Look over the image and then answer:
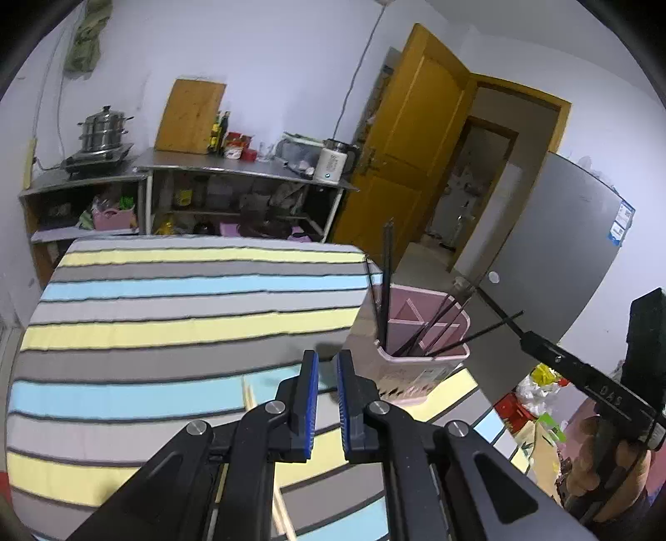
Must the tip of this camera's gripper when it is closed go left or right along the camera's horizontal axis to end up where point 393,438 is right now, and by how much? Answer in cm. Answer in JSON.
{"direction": "right", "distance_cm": 1.9}

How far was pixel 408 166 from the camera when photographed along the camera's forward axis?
156.5 centimetres

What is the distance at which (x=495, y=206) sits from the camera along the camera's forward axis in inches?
92.47

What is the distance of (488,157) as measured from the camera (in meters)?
2.635

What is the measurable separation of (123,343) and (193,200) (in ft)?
4.227

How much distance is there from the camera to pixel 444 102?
1292 mm

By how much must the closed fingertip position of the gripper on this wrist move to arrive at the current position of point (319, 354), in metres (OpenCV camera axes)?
(-0.014, 0.059, 0.240)

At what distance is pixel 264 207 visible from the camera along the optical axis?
58.54 inches

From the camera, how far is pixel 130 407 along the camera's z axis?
0.199 m

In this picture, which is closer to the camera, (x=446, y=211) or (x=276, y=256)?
(x=276, y=256)

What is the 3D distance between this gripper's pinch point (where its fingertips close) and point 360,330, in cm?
18.2

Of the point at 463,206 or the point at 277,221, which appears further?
the point at 463,206

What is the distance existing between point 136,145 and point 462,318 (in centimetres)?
167.4

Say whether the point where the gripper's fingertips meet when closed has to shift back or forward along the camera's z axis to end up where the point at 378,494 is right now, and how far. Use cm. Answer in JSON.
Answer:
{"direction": "forward", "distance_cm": 8.7}

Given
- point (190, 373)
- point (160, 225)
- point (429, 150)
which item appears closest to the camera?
point (190, 373)

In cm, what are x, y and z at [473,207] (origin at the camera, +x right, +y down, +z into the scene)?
(229.3, -132.1, 345.4)

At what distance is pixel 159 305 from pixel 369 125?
1538 millimetres

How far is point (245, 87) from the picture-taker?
1068 millimetres

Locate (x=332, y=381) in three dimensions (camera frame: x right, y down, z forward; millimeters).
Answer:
(3, 126, 338)

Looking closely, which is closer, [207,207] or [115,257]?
[115,257]

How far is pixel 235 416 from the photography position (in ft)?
0.825

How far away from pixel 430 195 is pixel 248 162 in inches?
56.47

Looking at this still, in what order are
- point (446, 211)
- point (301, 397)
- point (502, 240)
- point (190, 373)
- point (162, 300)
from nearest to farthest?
1. point (301, 397)
2. point (190, 373)
3. point (162, 300)
4. point (502, 240)
5. point (446, 211)

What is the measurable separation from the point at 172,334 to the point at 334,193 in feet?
4.298

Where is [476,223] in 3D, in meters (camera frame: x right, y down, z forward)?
(1.743, -0.804, 2.609)

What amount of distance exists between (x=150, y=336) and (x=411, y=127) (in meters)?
1.734

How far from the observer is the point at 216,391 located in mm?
268
